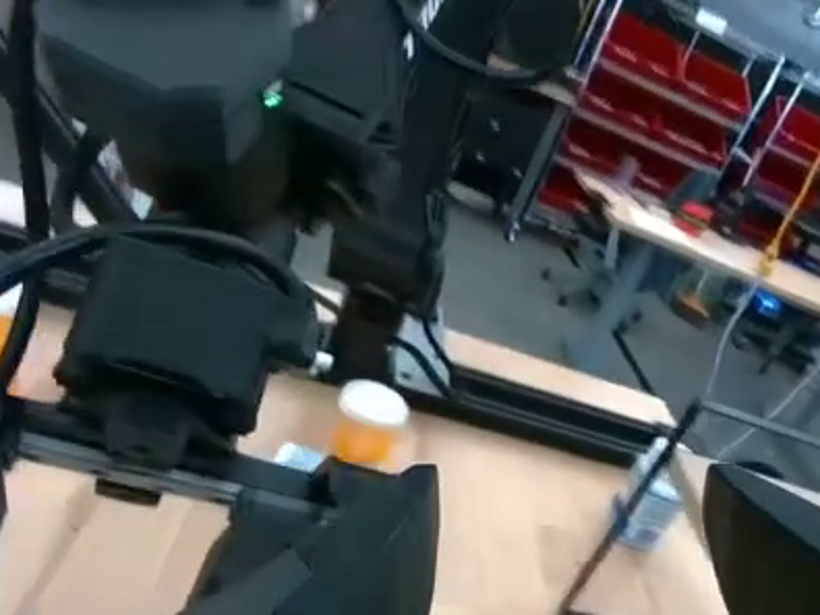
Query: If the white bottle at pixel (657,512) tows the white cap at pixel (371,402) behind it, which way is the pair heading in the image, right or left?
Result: right
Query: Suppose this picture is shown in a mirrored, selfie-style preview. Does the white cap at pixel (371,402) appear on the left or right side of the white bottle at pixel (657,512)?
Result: right
